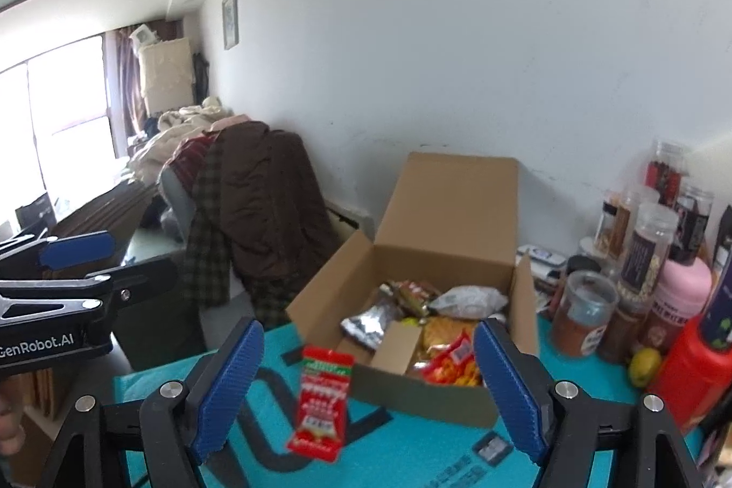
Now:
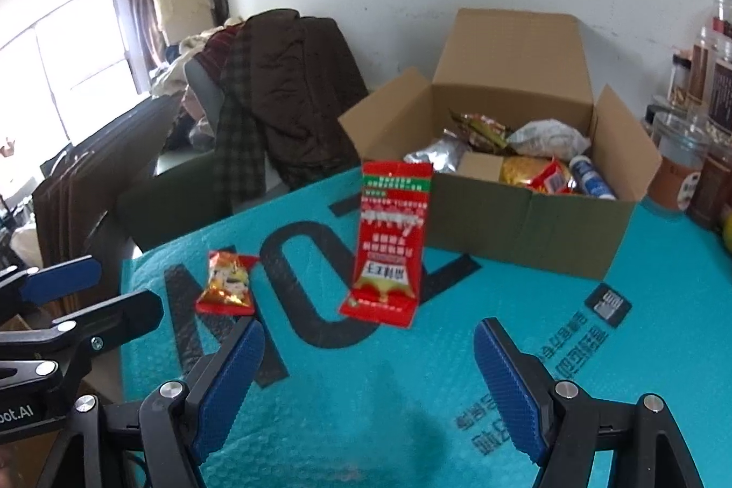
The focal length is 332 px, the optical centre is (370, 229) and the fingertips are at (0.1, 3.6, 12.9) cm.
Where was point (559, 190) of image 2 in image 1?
[462, 360]
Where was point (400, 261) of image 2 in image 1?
[329, 418]
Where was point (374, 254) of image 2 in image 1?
[311, 411]
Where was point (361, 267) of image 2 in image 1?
[302, 418]
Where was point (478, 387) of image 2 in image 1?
out of view
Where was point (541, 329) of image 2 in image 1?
[432, 468]
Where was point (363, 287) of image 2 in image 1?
[303, 432]
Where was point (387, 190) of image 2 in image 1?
[320, 371]
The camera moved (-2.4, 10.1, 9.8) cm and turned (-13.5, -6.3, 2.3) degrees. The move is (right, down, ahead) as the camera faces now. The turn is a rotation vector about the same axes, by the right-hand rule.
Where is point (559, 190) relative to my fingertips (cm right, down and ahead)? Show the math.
In image 1: (462, 360)
Lens distortion: too large to triangulate
Estimated depth ≈ 29.0 cm
Right of the camera ≈ 18.8 cm
Down from the camera ≈ -3.9 cm
Offset = (right, down, depth) − fingertips = (18.8, -3.9, 29.0) − (0.1, 3.6, 12.9) = (18.7, -7.5, 16.1) cm
Is that point where the fingertips would close? no
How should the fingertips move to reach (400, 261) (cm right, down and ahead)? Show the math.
In image 1: (329, 418)
Lens distortion: too large to triangulate
Estimated depth ≈ 25.5 cm
Right of the camera = (x − centre x) × depth / focal length = (400 − 370) × 25.5 / 332 = 2.3 cm
Down from the camera = (y − centre y) × depth / focal length = (261 − 229) × 25.5 / 332 = 2.5 cm
Offset = (right, down, depth) − fingertips = (2.3, 2.5, 25.5) − (0.1, 3.6, 12.9) = (2.2, -1.1, 12.6) cm
Is that point where the fingertips would close? no
